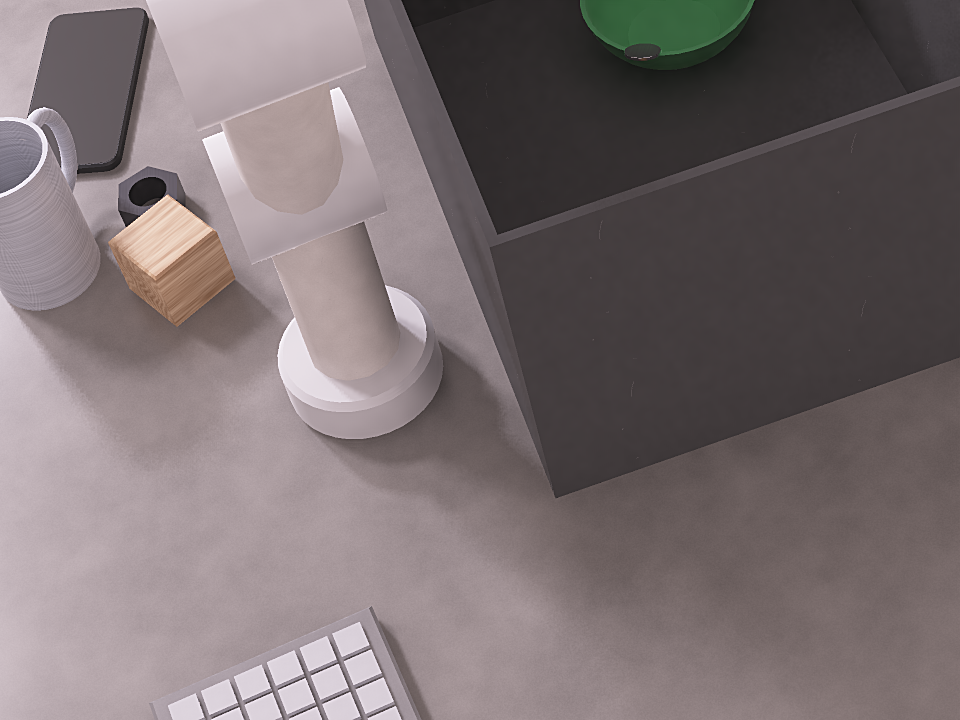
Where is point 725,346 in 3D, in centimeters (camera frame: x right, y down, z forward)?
(13.1, -0.7, 119.3)

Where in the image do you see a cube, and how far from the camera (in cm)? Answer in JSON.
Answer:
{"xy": [172, 260], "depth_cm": 134.5}

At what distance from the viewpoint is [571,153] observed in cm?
140.3

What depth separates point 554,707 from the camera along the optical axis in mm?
1173

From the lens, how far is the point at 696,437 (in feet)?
4.093

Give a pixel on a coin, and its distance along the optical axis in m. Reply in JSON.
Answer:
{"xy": [642, 52], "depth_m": 1.382}

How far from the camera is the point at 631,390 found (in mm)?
1198

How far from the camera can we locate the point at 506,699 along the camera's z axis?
3.875 ft

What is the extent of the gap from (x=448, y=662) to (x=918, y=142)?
1.208ft

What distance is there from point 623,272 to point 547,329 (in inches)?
1.96

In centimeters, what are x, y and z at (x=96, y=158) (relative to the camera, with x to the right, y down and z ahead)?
(-25.1, -13.2, 146.6)

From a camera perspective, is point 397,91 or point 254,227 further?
point 397,91

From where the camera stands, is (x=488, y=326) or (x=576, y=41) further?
(x=576, y=41)

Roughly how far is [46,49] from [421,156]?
0.295 m

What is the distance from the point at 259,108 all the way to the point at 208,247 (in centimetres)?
38.1

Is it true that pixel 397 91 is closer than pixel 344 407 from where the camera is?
No

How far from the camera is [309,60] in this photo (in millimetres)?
932

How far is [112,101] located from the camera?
1.495m

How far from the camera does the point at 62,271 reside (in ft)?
4.544
